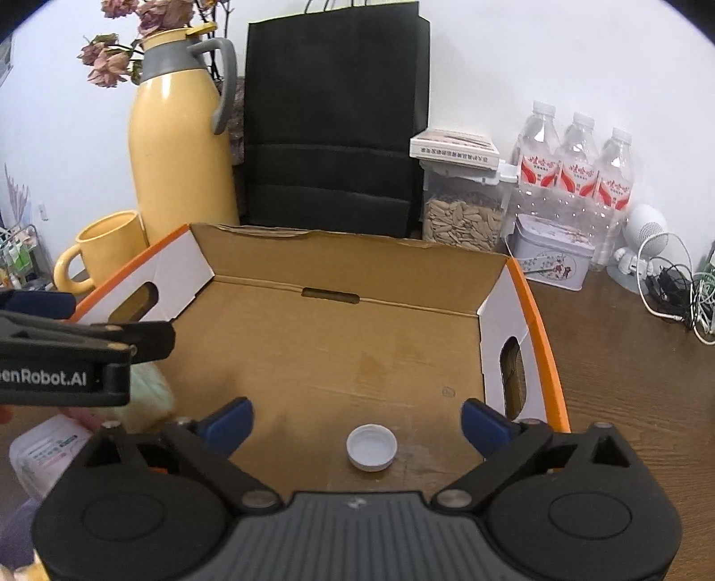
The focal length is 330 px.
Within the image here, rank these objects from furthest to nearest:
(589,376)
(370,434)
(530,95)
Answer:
(530,95)
(589,376)
(370,434)

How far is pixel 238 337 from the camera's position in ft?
0.909

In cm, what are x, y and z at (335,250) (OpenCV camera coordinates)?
(-2.0, -6.5, 29.6)

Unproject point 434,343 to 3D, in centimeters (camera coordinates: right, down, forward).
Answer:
(6.5, 1.8, 27.7)

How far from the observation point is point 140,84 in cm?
26.5

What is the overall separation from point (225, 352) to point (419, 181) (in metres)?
0.302

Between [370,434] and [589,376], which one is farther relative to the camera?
[589,376]

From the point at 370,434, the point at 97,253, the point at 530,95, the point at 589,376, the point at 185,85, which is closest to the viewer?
the point at 370,434

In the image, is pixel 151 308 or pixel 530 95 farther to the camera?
pixel 530 95

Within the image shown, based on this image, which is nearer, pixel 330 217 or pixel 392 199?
pixel 392 199

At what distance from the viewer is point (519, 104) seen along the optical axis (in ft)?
1.170

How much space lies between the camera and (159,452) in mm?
74

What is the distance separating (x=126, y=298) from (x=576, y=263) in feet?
1.585

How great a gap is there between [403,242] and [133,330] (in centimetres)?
22.0

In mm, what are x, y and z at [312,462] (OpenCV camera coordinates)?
(-27, 86, 191)

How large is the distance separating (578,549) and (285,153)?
0.483 m

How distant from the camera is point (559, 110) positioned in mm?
337

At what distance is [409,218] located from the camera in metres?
0.407

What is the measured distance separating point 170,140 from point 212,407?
0.301m

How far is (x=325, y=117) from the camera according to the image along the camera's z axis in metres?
0.367

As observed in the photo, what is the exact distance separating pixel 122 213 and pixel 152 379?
1.058 feet

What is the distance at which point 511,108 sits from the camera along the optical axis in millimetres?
365

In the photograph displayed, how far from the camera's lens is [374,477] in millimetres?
183
